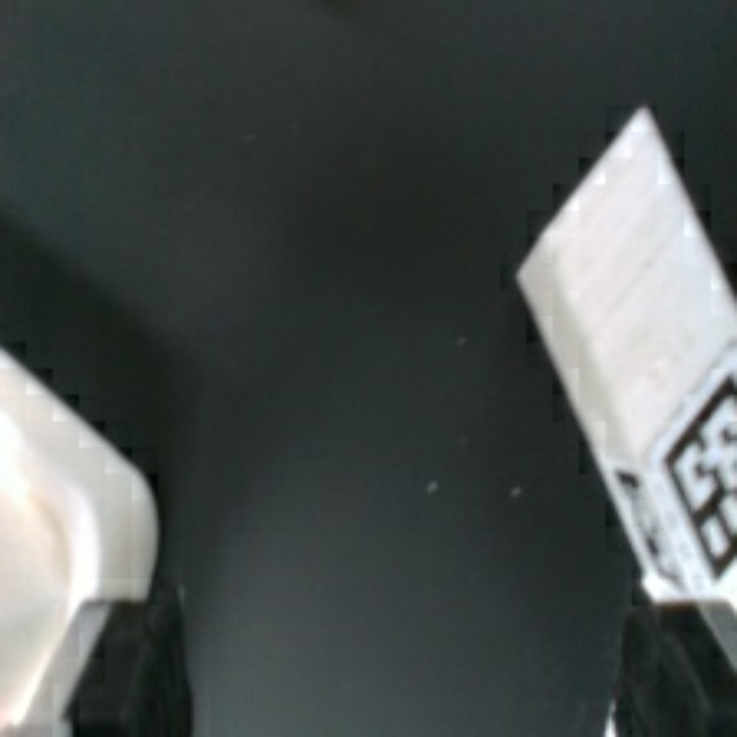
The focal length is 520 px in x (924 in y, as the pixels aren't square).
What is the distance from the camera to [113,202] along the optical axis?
0.578 feet

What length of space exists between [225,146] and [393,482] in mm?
83

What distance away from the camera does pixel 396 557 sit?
160mm

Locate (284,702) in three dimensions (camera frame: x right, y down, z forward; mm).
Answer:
(-28, 60, 162)

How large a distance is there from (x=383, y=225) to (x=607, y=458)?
0.076 meters

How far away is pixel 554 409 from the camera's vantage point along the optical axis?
157 mm

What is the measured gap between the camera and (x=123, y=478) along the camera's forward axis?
0.547 feet

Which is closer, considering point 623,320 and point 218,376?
point 623,320

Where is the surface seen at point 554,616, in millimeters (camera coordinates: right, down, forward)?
(53, 42, 154)

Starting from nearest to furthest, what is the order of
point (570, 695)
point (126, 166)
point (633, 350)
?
point (633, 350) → point (570, 695) → point (126, 166)

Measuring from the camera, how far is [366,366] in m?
0.164

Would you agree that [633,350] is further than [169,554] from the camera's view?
No

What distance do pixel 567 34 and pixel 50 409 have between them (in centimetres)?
17.7

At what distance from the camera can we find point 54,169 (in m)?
0.179

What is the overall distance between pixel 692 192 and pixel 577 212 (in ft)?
0.170

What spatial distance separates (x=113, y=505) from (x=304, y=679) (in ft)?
0.217

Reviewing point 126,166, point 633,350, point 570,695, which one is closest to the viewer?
point 633,350

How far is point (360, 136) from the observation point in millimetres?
167

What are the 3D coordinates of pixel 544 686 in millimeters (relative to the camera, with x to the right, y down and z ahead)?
(50, 54, 153)

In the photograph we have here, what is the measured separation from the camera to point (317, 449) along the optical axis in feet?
0.540

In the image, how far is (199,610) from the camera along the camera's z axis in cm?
16.7

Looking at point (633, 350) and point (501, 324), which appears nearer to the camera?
point (633, 350)

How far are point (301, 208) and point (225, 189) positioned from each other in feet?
0.085
